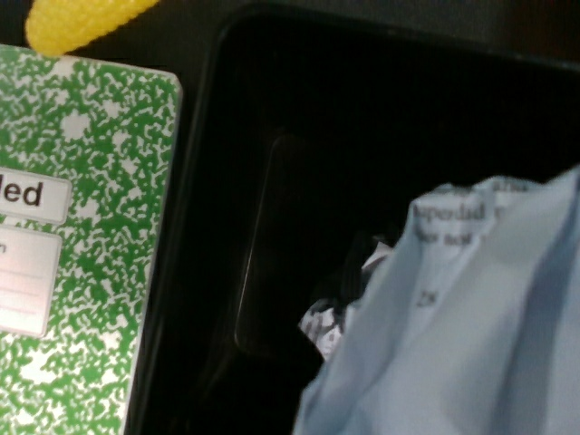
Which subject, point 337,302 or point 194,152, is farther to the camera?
point 337,302

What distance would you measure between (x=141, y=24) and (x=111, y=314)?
0.383 ft

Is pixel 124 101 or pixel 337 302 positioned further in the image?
pixel 124 101

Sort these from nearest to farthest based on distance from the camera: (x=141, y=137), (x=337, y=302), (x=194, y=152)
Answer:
(x=194, y=152), (x=337, y=302), (x=141, y=137)

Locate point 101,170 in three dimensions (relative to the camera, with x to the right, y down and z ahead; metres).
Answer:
(-0.075, -0.019, 0.218)

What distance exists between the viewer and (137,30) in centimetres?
22.3

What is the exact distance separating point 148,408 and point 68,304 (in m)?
0.13

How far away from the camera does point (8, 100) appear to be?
0.22 m

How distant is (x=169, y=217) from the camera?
0.23m

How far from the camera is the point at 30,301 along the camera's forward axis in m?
0.22

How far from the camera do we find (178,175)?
22.4 centimetres

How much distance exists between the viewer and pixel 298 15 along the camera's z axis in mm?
97

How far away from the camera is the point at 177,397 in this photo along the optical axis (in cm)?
13.0

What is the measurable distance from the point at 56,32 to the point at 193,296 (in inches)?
5.40

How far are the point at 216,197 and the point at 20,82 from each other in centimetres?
13.8

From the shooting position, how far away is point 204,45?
22.3cm

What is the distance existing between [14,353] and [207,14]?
0.16 m

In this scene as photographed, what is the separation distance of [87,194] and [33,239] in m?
0.03

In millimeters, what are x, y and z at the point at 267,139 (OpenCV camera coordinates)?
(-9, -32, 218)

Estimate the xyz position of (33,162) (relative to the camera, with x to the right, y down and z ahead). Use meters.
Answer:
(-0.102, -0.022, 0.220)

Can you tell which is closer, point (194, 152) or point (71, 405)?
point (194, 152)

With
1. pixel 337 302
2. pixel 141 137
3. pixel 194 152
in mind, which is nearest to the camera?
pixel 194 152

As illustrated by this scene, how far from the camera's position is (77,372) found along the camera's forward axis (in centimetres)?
22.0
